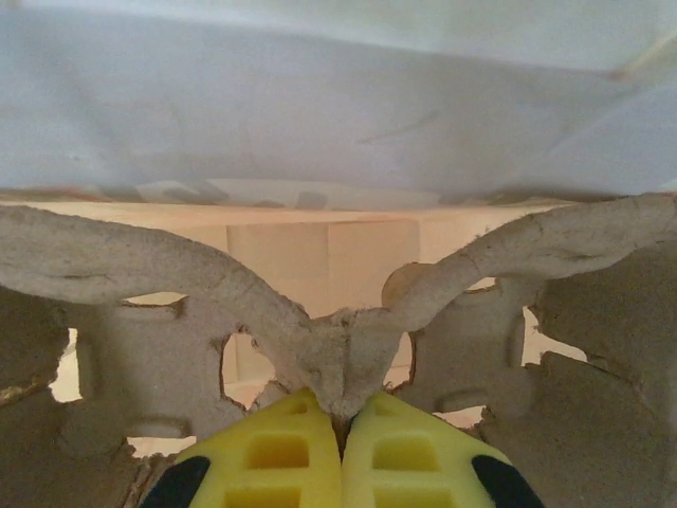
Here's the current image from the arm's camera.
Of the pulp tray located at (159, 275) and the point at (117, 388), the more distant from the viewpoint is the point at (117, 388).
The real-world distance between the point at (598, 454) and the pulp tray located at (159, 275) is approximately 125 millimeters.
The direct distance between the point at (635, 405) and the point at (588, 430) works out to 14 millimeters.
The distance between the lens and the point at (635, 405) is 112 millimeters.
The depth of the point at (598, 454) is 116 millimeters.
The distance between the camera and the point at (650, 255) comes out to 100 millimeters.
The Euclidean distance from the point at (538, 348) to the point at (117, 388) measures 125 millimeters.
